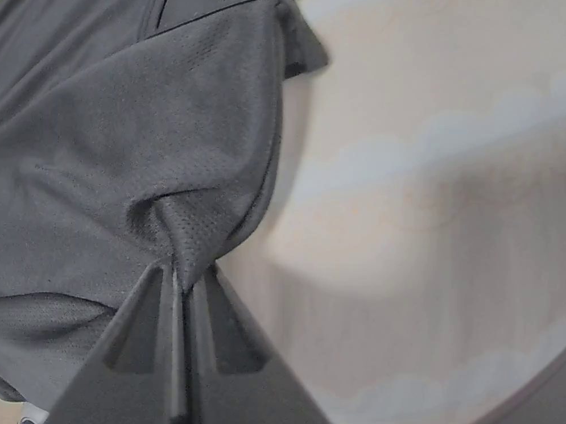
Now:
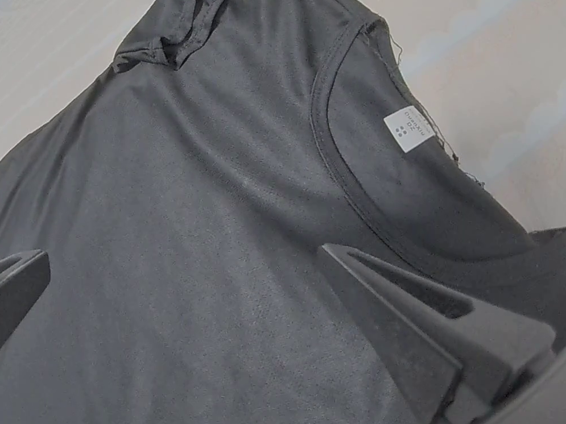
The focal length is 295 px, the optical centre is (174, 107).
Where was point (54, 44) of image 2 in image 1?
out of view
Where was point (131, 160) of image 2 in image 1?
[52, 4]
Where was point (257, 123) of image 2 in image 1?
out of view
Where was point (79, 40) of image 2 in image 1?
out of view
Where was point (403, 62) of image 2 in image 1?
out of view
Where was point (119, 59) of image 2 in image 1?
out of view
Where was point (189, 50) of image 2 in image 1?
out of view
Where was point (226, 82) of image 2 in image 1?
out of view
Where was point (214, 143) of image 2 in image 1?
out of view
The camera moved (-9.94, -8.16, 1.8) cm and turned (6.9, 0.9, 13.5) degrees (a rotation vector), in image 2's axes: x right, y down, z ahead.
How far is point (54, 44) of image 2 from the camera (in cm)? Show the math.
In image 1: out of view, so can't triangulate
Depth by eye ~ 48.4 cm
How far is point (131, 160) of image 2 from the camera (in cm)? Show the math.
In image 1: (52, 4)
Lens distortion: too large to triangulate
Depth by eye ~ 25.0 cm
